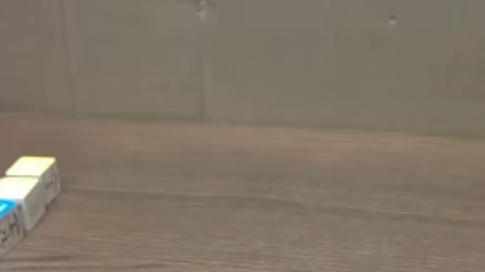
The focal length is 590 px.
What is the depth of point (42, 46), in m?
0.627
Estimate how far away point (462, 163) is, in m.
0.571
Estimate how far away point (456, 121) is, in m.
0.615
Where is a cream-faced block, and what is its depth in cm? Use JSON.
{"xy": [19, 188], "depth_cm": 44.2}
